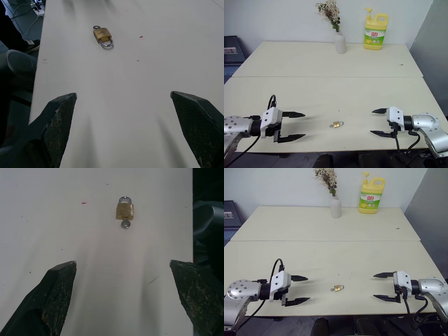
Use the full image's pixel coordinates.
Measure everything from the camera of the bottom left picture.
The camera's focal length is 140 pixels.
> As seen in the photo, which lies farther from the camera: the point at [124, 323] or the key at [125, 224]?
The key at [125, 224].
> As seen in the photo, which lies farther from the camera: the point at [201, 215] or the point at [134, 327]?
The point at [201, 215].
> As seen in the photo, which lies farther from the camera: the point at [46, 283] or the point at [34, 254]?
The point at [34, 254].
> What's the z-distance of the point at [119, 316] from the camera (mm)?
Approx. 134 millimetres.
> Estimate the distance from the camera to the point at [35, 263]. Answer in mm.
Approx. 154 millimetres.
> how far between the key at [125, 224] and the point at [46, 283]
Answer in mm.
Approx. 135 millimetres.
